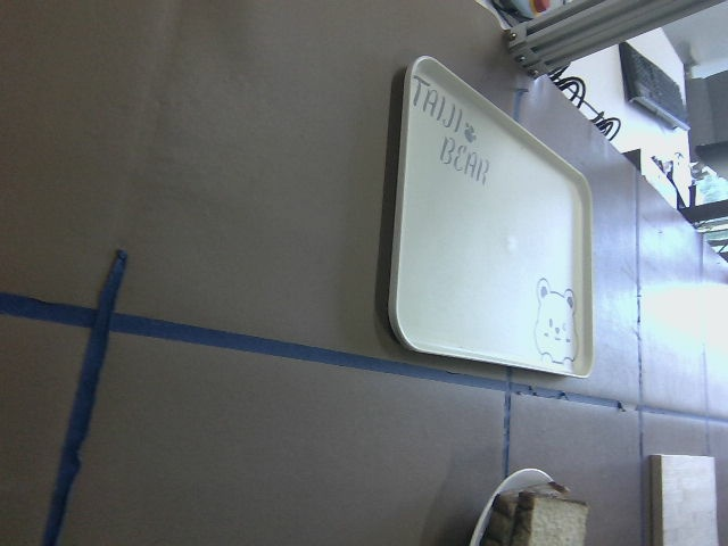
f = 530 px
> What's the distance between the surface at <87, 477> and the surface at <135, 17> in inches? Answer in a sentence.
That's roughly 9.8 inches.
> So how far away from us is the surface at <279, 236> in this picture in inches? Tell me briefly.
14.0 inches, roughly.
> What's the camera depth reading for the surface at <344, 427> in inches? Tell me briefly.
Roughly 14.9 inches from the viewpoint.
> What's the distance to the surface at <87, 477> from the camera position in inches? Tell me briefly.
About 10.1 inches from the camera.
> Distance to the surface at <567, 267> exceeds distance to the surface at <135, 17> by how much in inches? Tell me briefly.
14.6 inches more distance.
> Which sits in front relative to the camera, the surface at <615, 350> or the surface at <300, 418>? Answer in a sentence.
The surface at <300, 418> is in front.
